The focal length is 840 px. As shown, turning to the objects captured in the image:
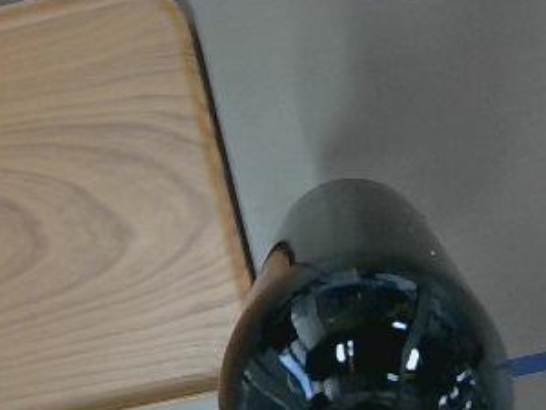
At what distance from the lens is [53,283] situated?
46.3cm

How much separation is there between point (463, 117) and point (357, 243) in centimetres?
22.6

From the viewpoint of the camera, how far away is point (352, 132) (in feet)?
1.449

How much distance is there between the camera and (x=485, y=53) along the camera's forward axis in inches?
16.97

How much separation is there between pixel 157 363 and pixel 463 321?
0.941 feet

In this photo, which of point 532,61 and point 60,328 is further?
point 60,328

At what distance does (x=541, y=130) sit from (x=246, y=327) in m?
0.275

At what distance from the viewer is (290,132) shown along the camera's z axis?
444mm

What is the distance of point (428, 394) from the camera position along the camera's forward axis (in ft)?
0.615

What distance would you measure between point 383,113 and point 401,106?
1.0 cm

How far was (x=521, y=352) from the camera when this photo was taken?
0.449 meters

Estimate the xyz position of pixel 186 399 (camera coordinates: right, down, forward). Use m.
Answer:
(-0.046, 0.104, 0.457)

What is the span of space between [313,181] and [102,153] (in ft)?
0.372

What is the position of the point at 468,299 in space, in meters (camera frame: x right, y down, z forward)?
(0.049, 0.024, 0.212)

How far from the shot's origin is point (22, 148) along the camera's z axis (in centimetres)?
45.5

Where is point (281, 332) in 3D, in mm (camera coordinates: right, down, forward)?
(2, 31, 205)

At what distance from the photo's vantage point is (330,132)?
443 millimetres

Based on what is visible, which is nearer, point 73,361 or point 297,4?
point 297,4

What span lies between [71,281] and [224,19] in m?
0.163

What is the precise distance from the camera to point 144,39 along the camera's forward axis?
0.441m
